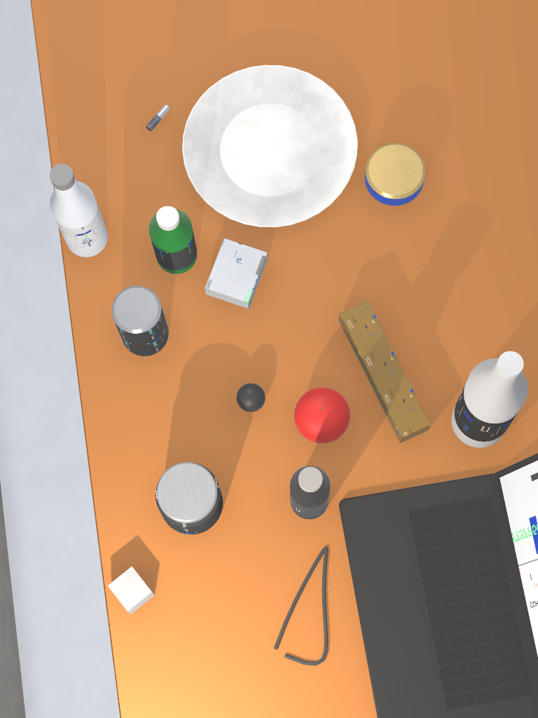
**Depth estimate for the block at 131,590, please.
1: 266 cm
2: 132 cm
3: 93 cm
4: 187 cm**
4

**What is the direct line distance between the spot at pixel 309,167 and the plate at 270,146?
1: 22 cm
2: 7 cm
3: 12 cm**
2

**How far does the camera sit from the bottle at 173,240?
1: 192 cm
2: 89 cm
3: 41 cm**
1

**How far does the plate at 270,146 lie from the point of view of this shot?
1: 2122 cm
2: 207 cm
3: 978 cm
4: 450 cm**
2

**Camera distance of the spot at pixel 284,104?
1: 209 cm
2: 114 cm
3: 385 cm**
1

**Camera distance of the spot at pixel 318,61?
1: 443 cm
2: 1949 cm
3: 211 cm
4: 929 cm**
3

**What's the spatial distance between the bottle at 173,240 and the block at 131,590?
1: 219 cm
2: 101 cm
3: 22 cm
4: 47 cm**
4

